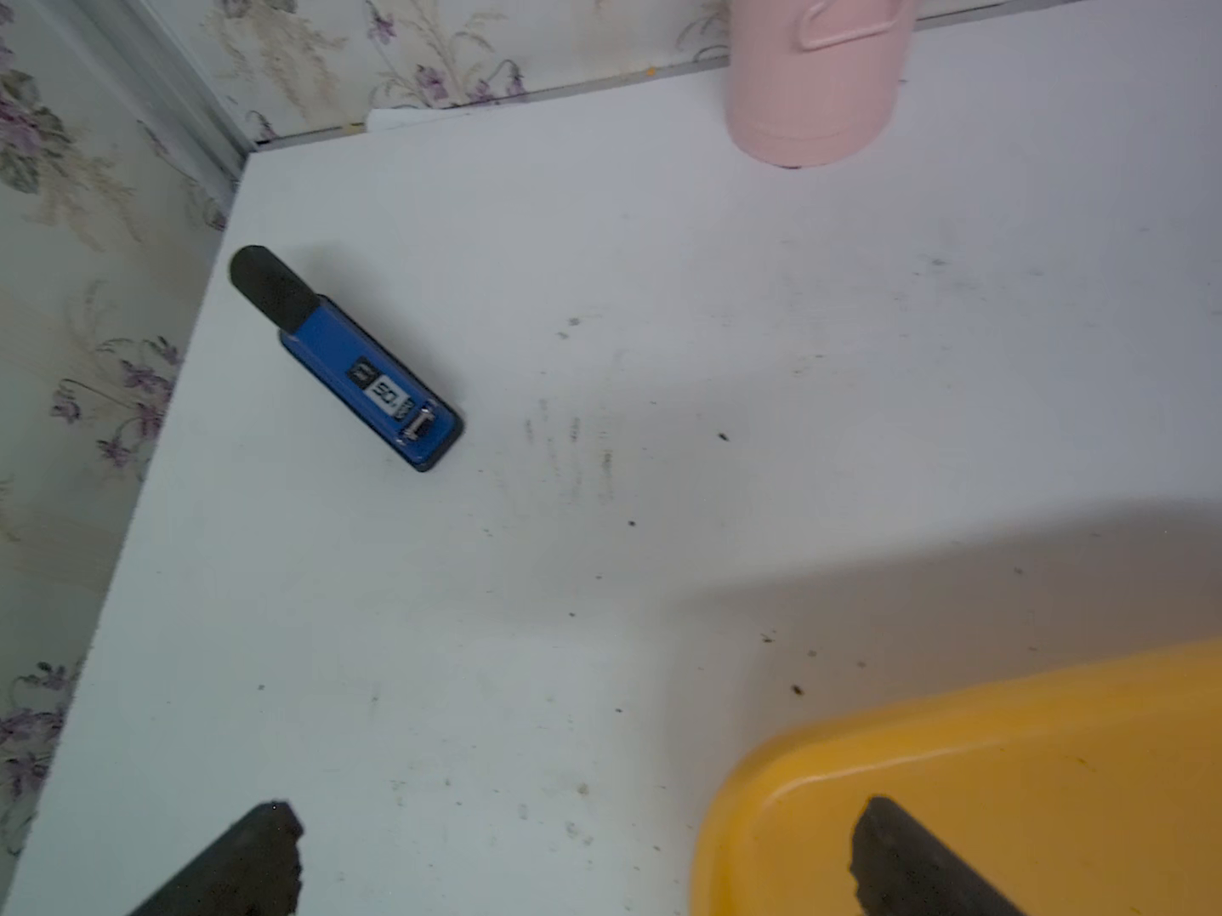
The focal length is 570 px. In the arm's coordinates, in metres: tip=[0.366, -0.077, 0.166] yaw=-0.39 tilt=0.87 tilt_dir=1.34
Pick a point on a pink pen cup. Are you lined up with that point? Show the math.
Pink pen cup: pixel (815, 72)
Where the gripper would land if lowered straight down: (649, 783)
Gap right in the image ≈ 0.101 m
Gap up in the image ≈ 0.293 m
Image right, in the arm's axes = (cos(yaw), sin(yaw)) = (cos(-0.39), sin(-0.39)) = (0.925, -0.380)
Image up, in the arm's axes = (-sin(yaw), cos(yaw)) = (0.380, 0.925)
Move = gap right · image right + gap up · image up = 0.101 · (0.925, -0.380) + 0.293 · (0.380, 0.925) = (0.205, 0.233) m
Target = tip + move = (0.366, -0.077) + (0.205, 0.233) = (0.571, 0.156) m
Length of the move = √(0.205² + 0.233²) = 0.310 m
Lined up (within 0.02 m)? 0.310 ≥ 0.02, so no
